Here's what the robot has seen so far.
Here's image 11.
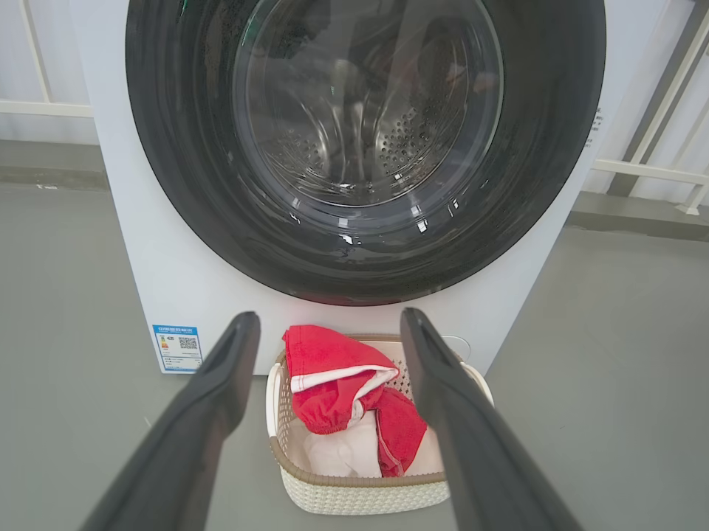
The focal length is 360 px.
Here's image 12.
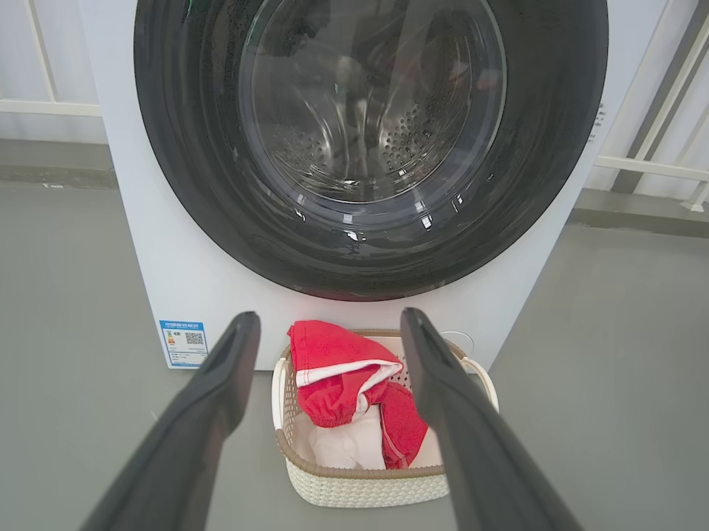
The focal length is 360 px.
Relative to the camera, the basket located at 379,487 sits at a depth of 43.4 centimetres.
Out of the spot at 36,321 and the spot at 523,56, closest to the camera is the spot at 523,56.
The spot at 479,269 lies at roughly 53.5 centimetres from the camera.
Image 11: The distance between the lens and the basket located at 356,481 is 40.8 centimetres.
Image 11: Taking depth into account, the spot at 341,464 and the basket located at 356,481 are 9.2 centimetres apart.
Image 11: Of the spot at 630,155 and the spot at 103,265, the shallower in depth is the spot at 103,265.
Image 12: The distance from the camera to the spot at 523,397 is 73.1 centimetres.
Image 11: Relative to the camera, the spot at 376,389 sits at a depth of 51.0 centimetres.
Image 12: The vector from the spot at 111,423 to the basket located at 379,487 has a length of 39.7 centimetres.
